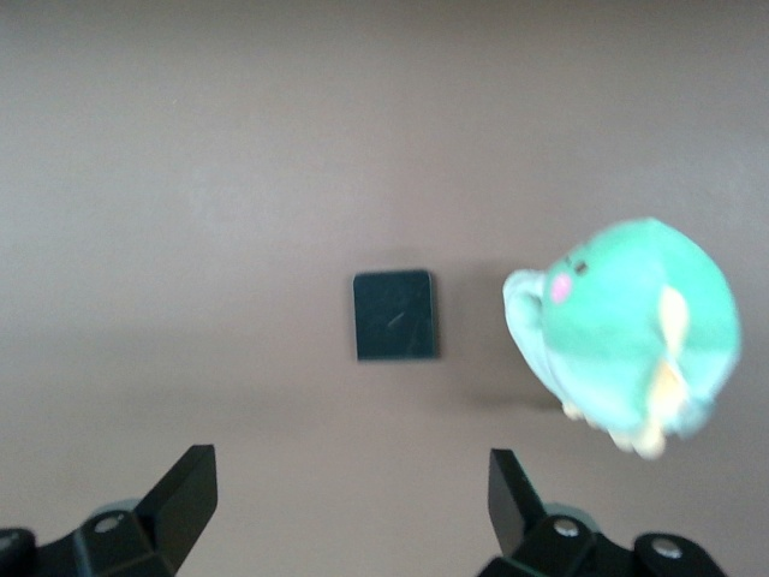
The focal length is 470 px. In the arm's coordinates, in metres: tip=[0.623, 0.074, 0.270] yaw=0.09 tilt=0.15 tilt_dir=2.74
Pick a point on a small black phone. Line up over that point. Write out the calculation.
Small black phone: at (394, 316)
Going straight down, the gripper lands at: (413, 341)
Error right in the picture ≈ -0.017 m
Error up in the picture ≈ 0.024 m
Picture right, in the arm's axes = (cos(yaw), sin(yaw)) = (cos(0.09), sin(0.09)) = (0.996, 0.090)
Picture up, in the arm's axes = (-sin(yaw), cos(yaw)) = (-0.090, 0.996)
Move = error right × picture right + error up × picture up = -0.017 × (0.996, 0.090) + 0.024 × (-0.090, 0.996) = (-0.019, 0.022) m
Goal = tip + move = (0.623, 0.074) + (-0.019, 0.022) = (0.604, 0.096) m
Length of the move = √((-0.019)² + 0.022²) = 0.029 m
Lined up before the move (within 0.02 m)? 0.029 ≥ 0.02, so no
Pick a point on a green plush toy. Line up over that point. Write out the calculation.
Green plush toy: at (631, 331)
Going straight down, the gripper lands at: (413, 341)
Error right in the picture ≈ 0.129 m
Error up in the picture ≈ 0.034 m
Picture right, in the arm's axes = (cos(yaw), sin(yaw)) = (cos(0.09), sin(0.09)) = (0.996, 0.090)
Picture up, in the arm's axes = (-sin(yaw), cos(yaw)) = (-0.090, 0.996)
Move = error right × picture right + error up × picture up = 0.129 × (0.996, 0.090) + 0.034 × (-0.090, 0.996) = (0.125, 0.045) m
Goal = tip + move = (0.623, 0.074) + (0.125, 0.045) = (0.748, 0.119) m
Length of the move = √(0.125² + 0.045²) = 0.133 m
Lined up before the move (within 0.02 m)? 0.133 ≥ 0.02, so no
